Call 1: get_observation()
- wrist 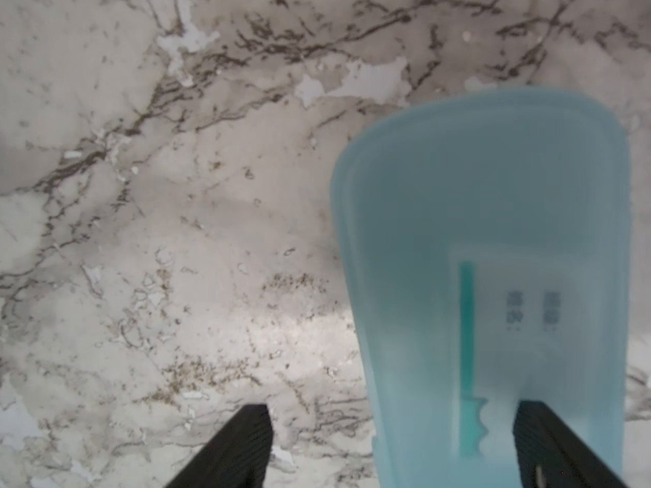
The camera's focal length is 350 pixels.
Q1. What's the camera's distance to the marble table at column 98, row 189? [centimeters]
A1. about 12.9 cm

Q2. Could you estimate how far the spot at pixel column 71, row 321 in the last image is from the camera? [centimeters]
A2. about 15.2 cm

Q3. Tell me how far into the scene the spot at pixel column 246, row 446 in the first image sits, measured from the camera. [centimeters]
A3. about 9.1 cm

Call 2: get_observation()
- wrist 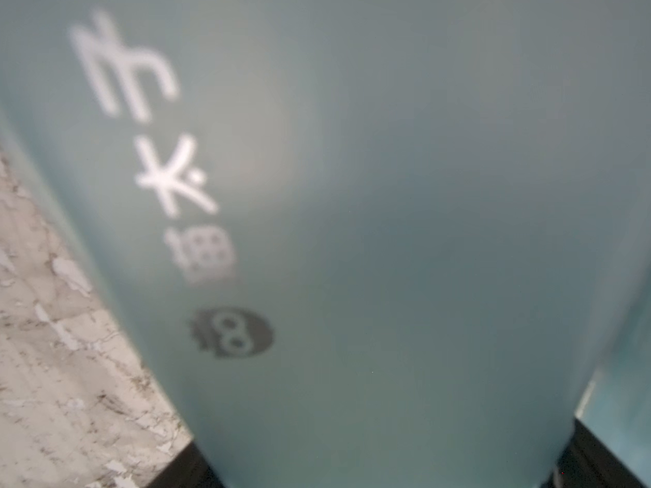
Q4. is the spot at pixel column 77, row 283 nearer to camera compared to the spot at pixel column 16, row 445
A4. yes

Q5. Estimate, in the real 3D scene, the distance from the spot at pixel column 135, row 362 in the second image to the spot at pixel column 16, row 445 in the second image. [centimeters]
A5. about 9.1 cm

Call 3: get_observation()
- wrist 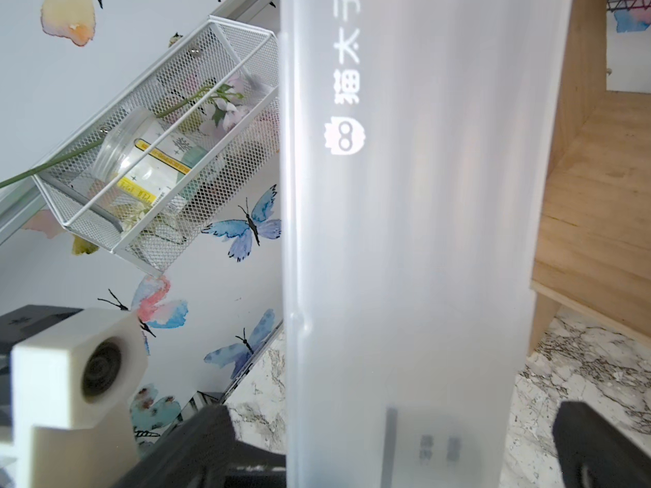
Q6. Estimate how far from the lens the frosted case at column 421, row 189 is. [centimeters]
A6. about 8.9 cm

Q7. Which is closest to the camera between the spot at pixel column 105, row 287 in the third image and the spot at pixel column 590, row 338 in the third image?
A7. the spot at pixel column 590, row 338 in the third image

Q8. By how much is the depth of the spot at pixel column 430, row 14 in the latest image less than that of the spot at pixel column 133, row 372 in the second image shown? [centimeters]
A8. 6.6 cm

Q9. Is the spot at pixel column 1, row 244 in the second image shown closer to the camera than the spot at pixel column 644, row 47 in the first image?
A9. no

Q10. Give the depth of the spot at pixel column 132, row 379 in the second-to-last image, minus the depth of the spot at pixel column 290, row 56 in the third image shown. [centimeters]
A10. 5.9 cm

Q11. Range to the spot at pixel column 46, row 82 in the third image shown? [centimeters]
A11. about 45.8 cm

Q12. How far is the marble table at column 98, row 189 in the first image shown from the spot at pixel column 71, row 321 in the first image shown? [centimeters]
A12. about 5.4 cm

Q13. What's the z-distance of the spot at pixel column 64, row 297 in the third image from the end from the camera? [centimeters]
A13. about 14.8 cm

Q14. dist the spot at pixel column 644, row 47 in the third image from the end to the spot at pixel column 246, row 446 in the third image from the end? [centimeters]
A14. about 13.6 cm

